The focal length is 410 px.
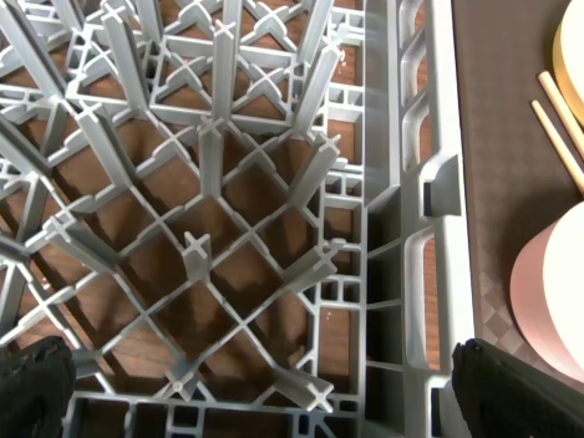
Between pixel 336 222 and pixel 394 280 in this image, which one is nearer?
pixel 394 280

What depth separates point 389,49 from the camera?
0.256 meters

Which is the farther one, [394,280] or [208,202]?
[208,202]

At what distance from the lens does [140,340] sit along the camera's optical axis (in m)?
0.230

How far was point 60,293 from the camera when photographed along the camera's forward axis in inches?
8.40

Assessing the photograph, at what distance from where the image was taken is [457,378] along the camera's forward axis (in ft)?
0.322

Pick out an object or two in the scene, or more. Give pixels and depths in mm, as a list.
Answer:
- grid (219, 219): 255 mm

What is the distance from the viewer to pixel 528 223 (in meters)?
0.297

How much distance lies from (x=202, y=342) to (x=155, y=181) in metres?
0.106

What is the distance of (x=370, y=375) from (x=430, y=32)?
186 mm

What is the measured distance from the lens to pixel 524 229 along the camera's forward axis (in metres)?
0.295

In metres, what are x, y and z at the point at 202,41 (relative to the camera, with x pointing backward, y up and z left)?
(-0.276, 0.123, 0.063)

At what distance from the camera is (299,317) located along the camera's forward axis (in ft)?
0.824

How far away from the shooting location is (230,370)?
23.3 cm

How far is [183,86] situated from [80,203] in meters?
0.109

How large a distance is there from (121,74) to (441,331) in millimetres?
210

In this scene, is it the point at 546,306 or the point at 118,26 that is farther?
the point at 546,306

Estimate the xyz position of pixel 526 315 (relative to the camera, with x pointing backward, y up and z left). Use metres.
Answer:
(-0.258, -0.059, -0.142)
